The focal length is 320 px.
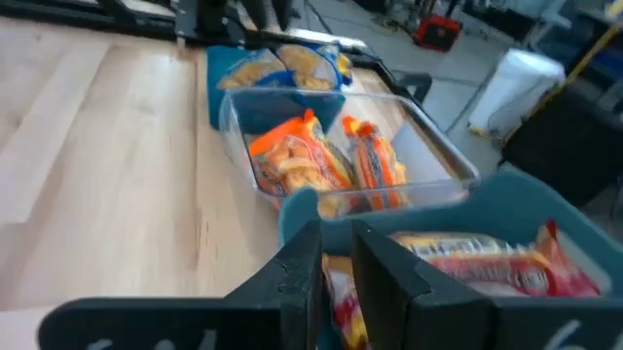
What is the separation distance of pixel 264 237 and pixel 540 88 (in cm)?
255.9

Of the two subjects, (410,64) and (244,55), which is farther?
(410,64)

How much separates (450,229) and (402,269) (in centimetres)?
31.8

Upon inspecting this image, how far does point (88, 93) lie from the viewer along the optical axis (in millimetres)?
409

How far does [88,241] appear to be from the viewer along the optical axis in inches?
10.48

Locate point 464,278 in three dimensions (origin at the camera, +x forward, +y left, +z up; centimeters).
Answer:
(20.5, -10.1, -6.6)

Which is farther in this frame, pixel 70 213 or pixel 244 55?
pixel 244 55

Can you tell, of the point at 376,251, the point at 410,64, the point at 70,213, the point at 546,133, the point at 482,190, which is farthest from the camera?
the point at 410,64

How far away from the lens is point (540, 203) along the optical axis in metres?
0.301

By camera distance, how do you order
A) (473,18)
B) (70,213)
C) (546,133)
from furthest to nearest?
(473,18)
(546,133)
(70,213)

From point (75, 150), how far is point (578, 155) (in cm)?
234.2

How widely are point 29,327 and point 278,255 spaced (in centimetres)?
24.4

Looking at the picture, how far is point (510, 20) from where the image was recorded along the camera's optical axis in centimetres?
435.6

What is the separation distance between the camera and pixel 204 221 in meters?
0.313

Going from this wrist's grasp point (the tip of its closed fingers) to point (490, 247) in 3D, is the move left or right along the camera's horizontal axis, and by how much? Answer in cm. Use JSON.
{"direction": "right", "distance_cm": 11.5}

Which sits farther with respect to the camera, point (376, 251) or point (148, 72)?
point (148, 72)

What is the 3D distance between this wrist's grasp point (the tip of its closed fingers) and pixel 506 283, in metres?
0.170

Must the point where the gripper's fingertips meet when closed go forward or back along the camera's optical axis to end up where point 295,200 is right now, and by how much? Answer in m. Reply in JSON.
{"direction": "forward", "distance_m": 0.093}

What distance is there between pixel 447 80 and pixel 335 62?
2.944m

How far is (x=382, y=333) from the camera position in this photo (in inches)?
2.88

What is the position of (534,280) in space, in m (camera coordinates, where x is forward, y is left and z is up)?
(0.212, -0.153, -0.070)

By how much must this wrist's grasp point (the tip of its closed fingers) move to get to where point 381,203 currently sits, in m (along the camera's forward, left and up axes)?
(0.191, -0.057, -0.007)

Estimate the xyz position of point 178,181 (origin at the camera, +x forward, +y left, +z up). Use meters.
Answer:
(0.342, 0.143, -0.005)

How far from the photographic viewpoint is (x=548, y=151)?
6.343ft

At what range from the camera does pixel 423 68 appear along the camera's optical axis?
2987mm

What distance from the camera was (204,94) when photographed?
47.7 centimetres

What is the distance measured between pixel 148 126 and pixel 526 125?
2.324m
